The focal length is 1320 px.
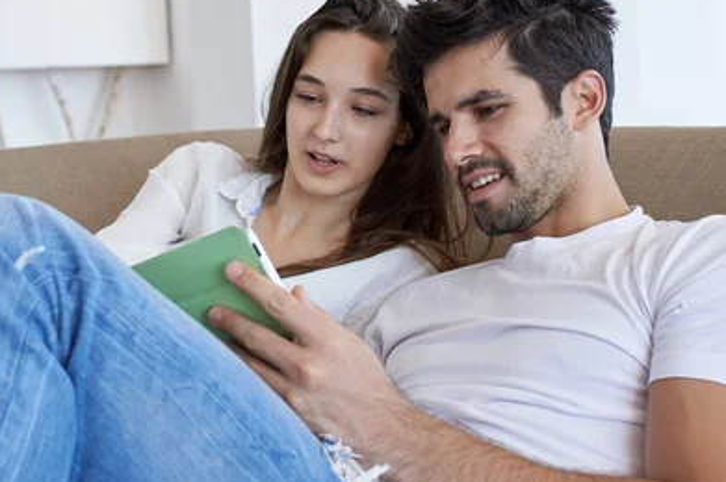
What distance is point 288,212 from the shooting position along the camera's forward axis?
80.2 inches

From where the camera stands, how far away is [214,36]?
11.1ft

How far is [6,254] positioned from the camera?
107 cm

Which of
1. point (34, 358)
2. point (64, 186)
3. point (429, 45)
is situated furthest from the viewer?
point (64, 186)

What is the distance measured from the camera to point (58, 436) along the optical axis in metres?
1.06

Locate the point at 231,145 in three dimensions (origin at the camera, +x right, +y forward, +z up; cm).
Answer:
(-23, 233, 17)

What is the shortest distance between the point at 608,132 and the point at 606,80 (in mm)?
71

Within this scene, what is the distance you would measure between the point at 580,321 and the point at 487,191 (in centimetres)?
24

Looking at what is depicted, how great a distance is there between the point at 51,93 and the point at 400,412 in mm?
2338

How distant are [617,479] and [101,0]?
8.02ft

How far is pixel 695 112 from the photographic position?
3760mm

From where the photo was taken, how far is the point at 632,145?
1.83 meters

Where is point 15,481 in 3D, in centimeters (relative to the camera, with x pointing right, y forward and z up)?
(-27, 101, -19)

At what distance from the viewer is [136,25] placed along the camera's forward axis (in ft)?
11.2

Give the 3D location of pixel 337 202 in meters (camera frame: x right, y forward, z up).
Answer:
(-0.04, 2.01, 0.06)

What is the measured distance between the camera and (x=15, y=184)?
2096 millimetres

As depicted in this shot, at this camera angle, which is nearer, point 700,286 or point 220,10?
point 700,286

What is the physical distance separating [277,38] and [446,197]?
4.74 ft

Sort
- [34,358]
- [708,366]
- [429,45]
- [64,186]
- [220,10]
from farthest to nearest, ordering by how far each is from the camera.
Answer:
[220,10], [64,186], [429,45], [708,366], [34,358]

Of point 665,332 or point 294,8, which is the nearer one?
point 665,332

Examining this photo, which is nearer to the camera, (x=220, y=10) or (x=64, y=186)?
(x=64, y=186)

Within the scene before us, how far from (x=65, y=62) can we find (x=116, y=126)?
1.02ft

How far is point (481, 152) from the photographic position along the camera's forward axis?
158cm
